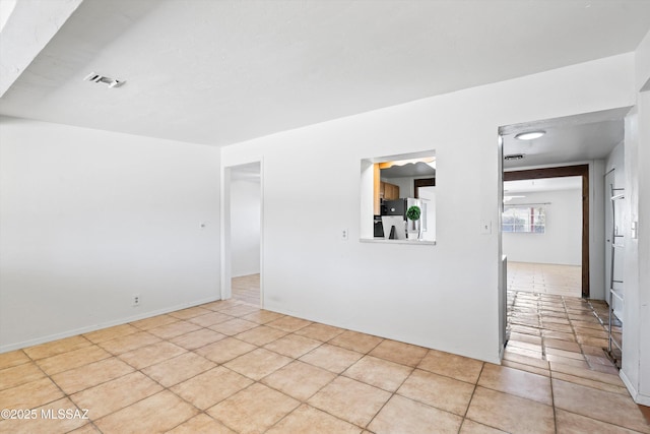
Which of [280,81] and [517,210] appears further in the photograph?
[517,210]

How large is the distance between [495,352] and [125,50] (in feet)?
12.2

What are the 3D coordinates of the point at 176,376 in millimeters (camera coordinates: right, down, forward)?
(-1234, 1322, 2574)

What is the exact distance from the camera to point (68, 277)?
3.55 meters

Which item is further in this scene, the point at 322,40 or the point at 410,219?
the point at 410,219

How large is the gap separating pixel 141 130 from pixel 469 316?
4.33 metres

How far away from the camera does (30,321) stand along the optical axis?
130 inches

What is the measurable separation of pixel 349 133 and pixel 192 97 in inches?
66.8

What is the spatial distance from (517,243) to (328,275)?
9145 mm

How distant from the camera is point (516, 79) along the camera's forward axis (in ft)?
8.57

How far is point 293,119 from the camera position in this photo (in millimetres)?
3684

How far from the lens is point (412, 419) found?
2.00 metres

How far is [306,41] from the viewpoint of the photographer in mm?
2012

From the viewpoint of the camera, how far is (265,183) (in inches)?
175

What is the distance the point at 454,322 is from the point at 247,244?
211 inches

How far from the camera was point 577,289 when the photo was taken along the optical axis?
6008 millimetres

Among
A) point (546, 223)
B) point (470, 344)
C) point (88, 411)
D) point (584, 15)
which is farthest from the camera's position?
point (546, 223)

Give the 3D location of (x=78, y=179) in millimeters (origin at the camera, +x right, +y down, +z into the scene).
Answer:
(-2909, -444, 3666)

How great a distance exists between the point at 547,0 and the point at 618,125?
300 cm

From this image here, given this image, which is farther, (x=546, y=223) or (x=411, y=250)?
(x=546, y=223)

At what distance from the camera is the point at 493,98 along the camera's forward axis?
272 cm

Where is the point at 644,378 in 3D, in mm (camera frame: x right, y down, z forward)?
(2167, 1095, 2105)

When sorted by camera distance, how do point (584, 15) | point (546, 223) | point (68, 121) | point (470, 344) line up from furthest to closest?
point (546, 223) > point (68, 121) > point (470, 344) > point (584, 15)
